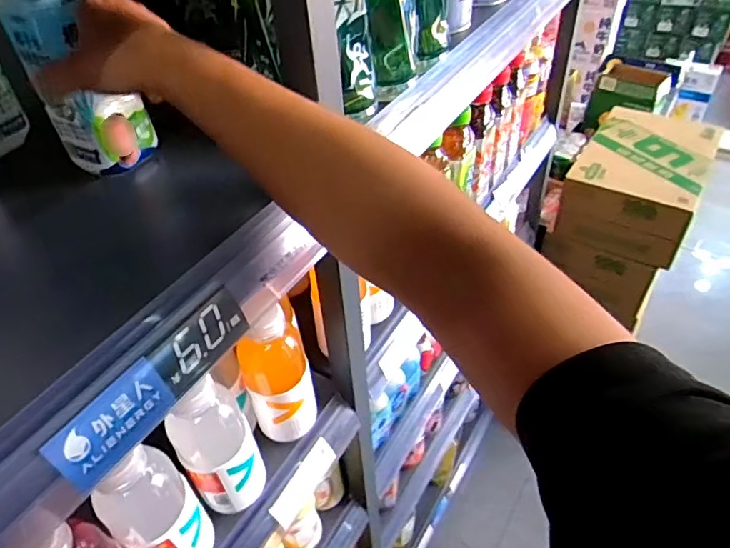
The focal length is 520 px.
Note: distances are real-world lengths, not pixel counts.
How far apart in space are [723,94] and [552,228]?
1539 mm

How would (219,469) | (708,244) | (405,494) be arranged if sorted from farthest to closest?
(708,244) → (405,494) → (219,469)

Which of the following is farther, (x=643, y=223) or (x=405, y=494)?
(x=405, y=494)

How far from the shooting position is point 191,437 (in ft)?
1.458

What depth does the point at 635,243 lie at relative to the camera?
3.662ft

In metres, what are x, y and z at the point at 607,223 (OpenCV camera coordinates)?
(0.523, -0.109, 1.150)

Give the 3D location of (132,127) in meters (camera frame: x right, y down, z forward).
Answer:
(-0.200, -0.126, 0.436)

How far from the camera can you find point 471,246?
0.961ft

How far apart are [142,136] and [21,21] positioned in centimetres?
12.2

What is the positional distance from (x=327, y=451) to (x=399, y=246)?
1.198 feet

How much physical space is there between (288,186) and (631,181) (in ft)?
3.347

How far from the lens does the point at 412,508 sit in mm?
1280

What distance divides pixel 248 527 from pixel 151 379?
0.907ft

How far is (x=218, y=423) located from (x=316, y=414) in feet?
0.523

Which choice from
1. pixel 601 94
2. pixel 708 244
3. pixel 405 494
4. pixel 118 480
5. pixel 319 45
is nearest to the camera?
pixel 319 45

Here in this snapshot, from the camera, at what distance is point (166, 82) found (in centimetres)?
31.7

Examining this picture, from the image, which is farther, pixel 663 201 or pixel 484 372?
pixel 663 201

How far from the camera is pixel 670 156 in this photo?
3.775 feet

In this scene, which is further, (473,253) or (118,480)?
(118,480)

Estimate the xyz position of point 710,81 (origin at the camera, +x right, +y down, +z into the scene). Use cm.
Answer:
(146.6, -82.3, 225.5)

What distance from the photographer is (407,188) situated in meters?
0.301

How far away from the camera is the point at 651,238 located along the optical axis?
107.1 centimetres

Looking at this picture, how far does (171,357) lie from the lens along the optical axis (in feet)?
1.065
